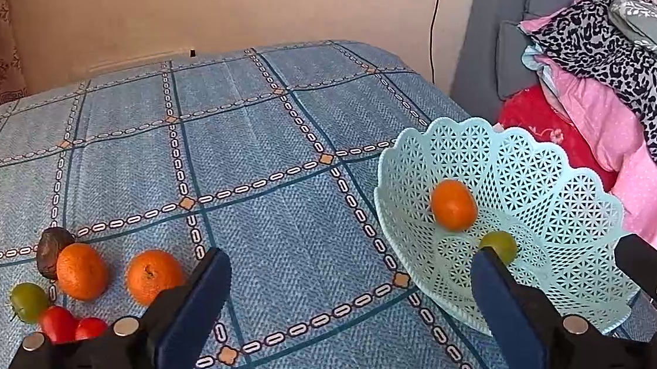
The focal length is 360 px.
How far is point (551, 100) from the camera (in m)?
1.227
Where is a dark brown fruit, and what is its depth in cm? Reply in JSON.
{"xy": [53, 240], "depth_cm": 19.3}
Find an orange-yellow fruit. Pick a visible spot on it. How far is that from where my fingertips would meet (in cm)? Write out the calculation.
Where the fingertips would meet: pixel (346, 252), depth ≈ 13.1 cm
Orange-yellow fruit: pixel (454, 208), depth ≈ 25.9 cm
Ahead = object depth - fingertip depth = 25.9 - 13.1 = 12.8 cm
Right of the fingertips ≈ 8.0 cm
Down from the fingertips ≈ 0.3 cm
Distance = √(ahead² + right² + down²) = √(12.8² + 8.0² + 0.3²) = 15.1 cm
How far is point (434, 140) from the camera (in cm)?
30.0
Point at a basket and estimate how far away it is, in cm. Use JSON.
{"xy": [564, 224], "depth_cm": 27.5}
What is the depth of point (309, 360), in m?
0.194
